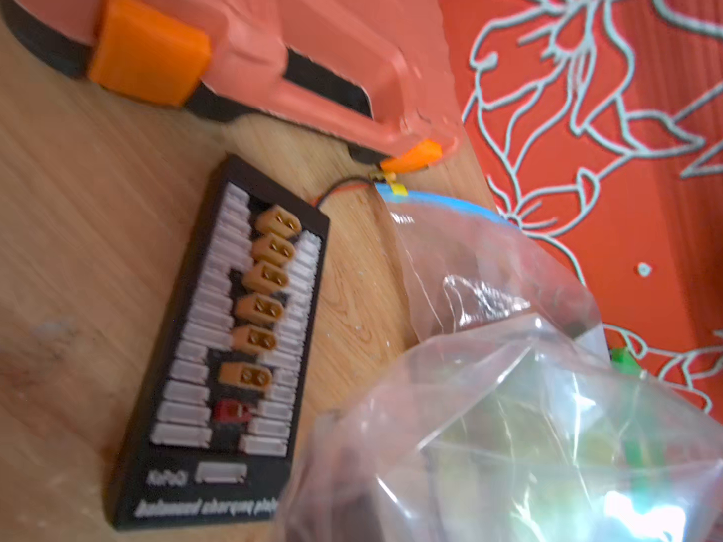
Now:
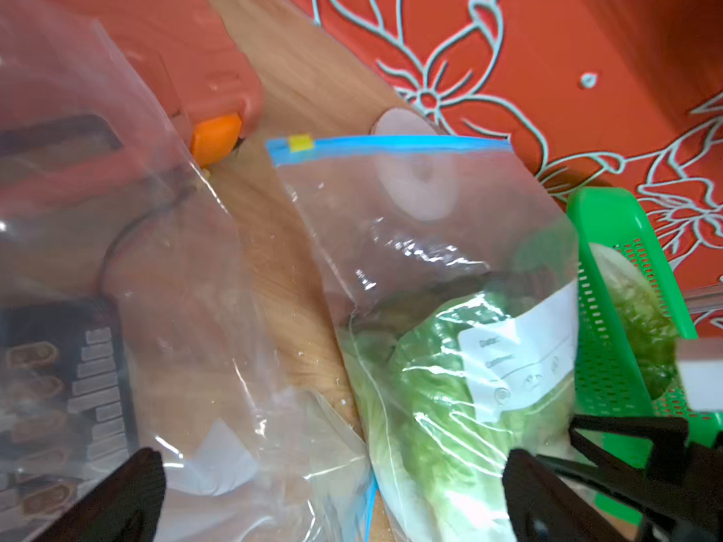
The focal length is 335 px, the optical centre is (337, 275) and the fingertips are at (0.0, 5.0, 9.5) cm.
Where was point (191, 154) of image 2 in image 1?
[402, 156]
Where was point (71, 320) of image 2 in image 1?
[305, 217]
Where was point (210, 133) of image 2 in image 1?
[424, 149]
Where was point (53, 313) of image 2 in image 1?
[296, 203]
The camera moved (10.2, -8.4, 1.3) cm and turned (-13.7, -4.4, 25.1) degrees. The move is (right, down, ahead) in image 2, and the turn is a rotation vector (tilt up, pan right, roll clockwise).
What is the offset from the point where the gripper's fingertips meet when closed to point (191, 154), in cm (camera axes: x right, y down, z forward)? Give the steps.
Same point in image 1: (402, 156)
Lens distortion: small
Corrected for the turn = (402, 156) rotated by (13.7, 4.4, -25.1) degrees = (354, 29)
Parallax in x = 354 - 191 = 163 px
Pixels from centre = 354 - 337 = 17 px
Depth = (focal length · move right - pixels from centre · move ahead) / parallax = (335 · 10.2 - 17 · 1.3) / 163 = (3417 - 22.1) / 163 = 3394.9 / 163 = 20.8 cm
Right of the camera ≈ -9.2 cm
Down from the camera ≈ -7.1 cm
From the fingertips = (right, down, depth) - fingertips = (-9.2, -7.1, 20.8) - (0.0, 5.0, 9.5) = (-9.2, -12.1, 11.3) cm
Between the fingers? no
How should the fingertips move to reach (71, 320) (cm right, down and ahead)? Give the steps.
Same point in image 1: (305, 217)
Lens distortion: small
Corrected for the turn = (305, 217) rotated by (13.7, 4.4, -25.1) degrees = (288, 148)
Parallax in x = 288 - 71 = 217 px
Pixels from centre = 288 - 337 = -49 px
Depth = (focal length · move right - pixels from centre · move ahead) / parallax = (335 · 10.2 - (-49) · 1.3) / 217 = (3417 - (-63.7)) / 217 = 3480.7 / 217 = 16.0 cm
Right of the camera ≈ -12.8 cm
Down from the camera ≈ 2.0 cm
From the fingertips = (right, down, depth) - fingertips = (-12.8, 2.0, 16.0) - (0.0, 5.0, 9.5) = (-12.8, -3.0, 6.5) cm
Between the fingers? no
